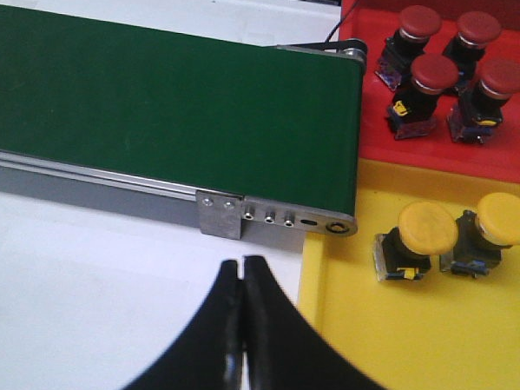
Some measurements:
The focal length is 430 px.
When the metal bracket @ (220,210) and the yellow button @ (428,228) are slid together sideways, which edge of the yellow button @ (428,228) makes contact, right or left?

left

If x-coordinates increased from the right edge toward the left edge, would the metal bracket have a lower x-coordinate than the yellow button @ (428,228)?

no

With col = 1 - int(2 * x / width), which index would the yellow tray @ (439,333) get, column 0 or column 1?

column 0

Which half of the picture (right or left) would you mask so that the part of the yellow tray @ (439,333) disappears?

right

